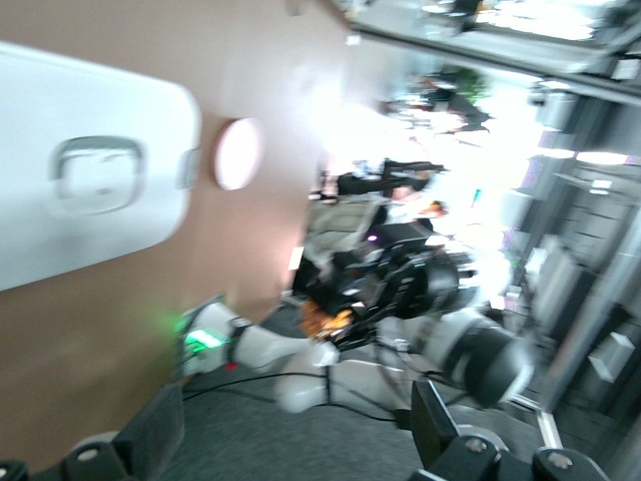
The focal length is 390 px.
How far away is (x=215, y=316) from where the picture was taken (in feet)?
3.647

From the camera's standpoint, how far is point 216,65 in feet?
2.705

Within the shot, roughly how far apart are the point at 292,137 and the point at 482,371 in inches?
42.02

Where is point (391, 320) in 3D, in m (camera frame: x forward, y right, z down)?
(0.352, 0.061, 0.068)

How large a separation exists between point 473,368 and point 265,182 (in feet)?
3.124

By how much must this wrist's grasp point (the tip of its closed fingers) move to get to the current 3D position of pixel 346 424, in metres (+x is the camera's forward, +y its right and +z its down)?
(1.132, 0.084, 0.540)

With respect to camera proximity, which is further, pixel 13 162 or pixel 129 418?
pixel 129 418

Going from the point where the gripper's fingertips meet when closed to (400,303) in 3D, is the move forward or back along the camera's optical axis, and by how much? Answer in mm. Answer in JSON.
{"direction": "forward", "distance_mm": 187}

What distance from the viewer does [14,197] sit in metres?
0.380

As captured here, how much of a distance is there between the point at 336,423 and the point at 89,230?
3.484 feet

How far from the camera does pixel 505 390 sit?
41.4cm

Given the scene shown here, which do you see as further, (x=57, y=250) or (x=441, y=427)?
(x=57, y=250)

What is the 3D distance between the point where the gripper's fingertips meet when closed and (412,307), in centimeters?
21.8

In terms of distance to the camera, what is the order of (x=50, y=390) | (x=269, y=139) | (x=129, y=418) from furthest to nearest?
(x=269, y=139), (x=129, y=418), (x=50, y=390)

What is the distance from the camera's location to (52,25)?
49.9 cm

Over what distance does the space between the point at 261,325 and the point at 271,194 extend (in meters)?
0.634

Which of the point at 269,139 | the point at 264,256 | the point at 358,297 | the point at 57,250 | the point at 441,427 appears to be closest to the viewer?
the point at 441,427

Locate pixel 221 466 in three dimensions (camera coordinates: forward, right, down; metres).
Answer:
(1.019, -0.270, 0.587)

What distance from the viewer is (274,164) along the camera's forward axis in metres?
1.255

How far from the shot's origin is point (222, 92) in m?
0.874

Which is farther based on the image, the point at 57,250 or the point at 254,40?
the point at 254,40

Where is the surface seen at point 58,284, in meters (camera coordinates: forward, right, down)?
(0.641, -0.442, 0.066)

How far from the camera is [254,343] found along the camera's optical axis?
42.01 inches

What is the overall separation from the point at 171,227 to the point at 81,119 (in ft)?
0.773

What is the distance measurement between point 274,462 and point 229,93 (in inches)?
38.55

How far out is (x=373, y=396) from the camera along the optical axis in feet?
2.878

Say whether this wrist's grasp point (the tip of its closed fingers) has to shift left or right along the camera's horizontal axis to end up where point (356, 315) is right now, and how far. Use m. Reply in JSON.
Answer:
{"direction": "right", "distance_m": 0.037}
